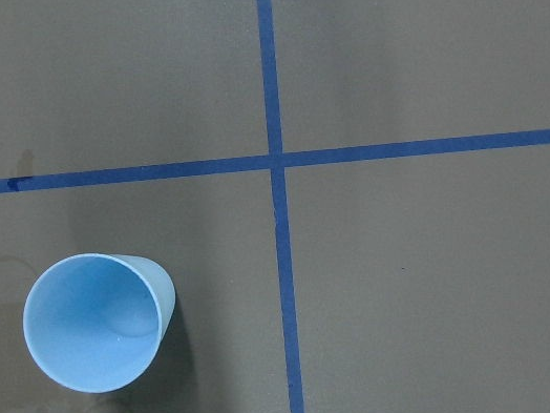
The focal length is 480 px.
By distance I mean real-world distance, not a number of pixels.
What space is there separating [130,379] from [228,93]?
199 millimetres

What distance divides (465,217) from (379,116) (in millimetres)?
93

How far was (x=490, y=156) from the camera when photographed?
0.343 m

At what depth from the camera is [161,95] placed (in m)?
0.344

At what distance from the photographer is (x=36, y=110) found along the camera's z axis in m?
0.344

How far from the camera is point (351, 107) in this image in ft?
1.126

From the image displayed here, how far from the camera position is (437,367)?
34.4 cm

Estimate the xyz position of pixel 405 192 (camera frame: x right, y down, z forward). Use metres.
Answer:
(0.092, -0.010, 0.344)

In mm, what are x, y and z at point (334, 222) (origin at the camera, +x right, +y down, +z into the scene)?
(42, 11, 344)

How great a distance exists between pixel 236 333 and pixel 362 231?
0.380ft

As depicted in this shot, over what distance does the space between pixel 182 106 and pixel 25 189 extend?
127 mm

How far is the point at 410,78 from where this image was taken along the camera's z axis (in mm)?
343

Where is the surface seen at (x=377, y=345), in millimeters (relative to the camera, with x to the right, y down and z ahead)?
(73, 99, 344)

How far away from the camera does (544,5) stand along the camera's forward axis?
342mm

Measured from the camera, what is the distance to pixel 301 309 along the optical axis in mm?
345

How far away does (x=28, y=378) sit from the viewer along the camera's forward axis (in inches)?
13.62

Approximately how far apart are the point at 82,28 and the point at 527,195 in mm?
335

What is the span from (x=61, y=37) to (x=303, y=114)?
0.590 feet
